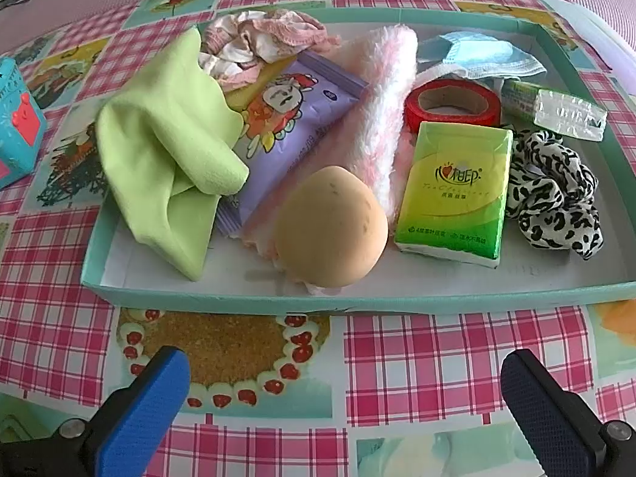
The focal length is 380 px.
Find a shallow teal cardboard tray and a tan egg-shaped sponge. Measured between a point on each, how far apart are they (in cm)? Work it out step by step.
Shallow teal cardboard tray: at (615, 178), depth ≈ 19.0 cm
Tan egg-shaped sponge: at (333, 228), depth ≈ 15.8 cm
Offset in the image plane ≈ 18.1 cm
Depth offset = 19.0 - 15.8 = 3.2 cm
Distance = sqrt(offset in the image plane^2 + depth offset^2) = sqrt(18.1^2 + 3.2^2) = 18.4 cm
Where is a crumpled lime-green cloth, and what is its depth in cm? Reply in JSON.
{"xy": [159, 152], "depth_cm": 15.8}
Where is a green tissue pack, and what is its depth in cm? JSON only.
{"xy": [457, 194], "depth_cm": 16.9}
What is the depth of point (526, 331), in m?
0.169
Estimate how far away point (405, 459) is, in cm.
14.2
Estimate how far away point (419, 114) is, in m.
0.209
